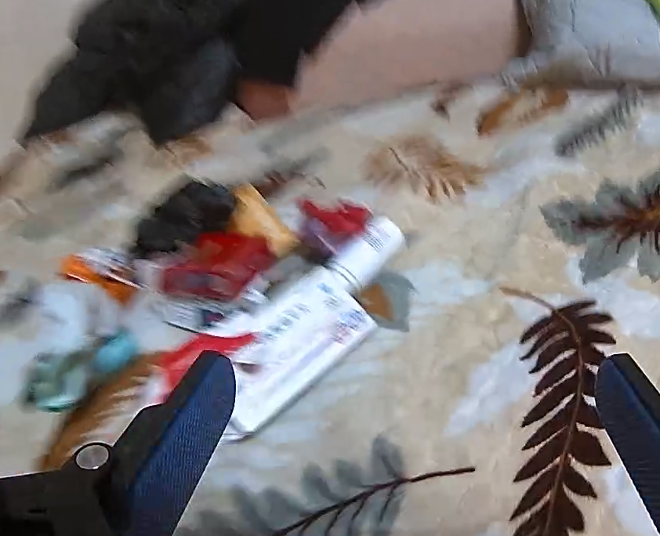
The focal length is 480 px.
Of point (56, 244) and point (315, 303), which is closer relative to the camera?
point (315, 303)

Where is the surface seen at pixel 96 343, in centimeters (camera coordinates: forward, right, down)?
(29.2, -15.7, 5.2)

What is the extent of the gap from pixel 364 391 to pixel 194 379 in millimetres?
167

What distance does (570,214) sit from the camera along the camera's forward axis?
336 mm

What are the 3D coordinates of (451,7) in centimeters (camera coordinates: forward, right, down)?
(62.2, 16.8, -38.5)

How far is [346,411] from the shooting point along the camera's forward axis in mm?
249

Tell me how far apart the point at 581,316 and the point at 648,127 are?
31.3 centimetres

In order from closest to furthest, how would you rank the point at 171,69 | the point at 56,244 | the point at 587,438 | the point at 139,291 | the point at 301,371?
the point at 587,438, the point at 301,371, the point at 139,291, the point at 56,244, the point at 171,69

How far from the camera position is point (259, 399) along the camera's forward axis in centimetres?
26.9

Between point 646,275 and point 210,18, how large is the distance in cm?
64.7

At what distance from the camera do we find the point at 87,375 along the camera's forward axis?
0.949 ft

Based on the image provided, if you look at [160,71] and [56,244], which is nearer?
[56,244]

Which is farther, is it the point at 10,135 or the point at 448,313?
the point at 10,135

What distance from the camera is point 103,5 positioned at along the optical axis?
68.5 centimetres

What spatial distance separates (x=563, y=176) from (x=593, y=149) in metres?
0.076

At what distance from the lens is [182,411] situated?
0.092m

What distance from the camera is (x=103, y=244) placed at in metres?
0.452

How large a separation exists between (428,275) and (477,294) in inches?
1.61

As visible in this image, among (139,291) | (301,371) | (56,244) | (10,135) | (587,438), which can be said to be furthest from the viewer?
(10,135)

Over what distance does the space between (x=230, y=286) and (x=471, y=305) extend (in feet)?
0.507

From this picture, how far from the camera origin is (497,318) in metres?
0.276

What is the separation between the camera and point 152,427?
0.086m

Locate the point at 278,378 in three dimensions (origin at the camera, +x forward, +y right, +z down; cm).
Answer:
(27.9, -3.1, 6.5)
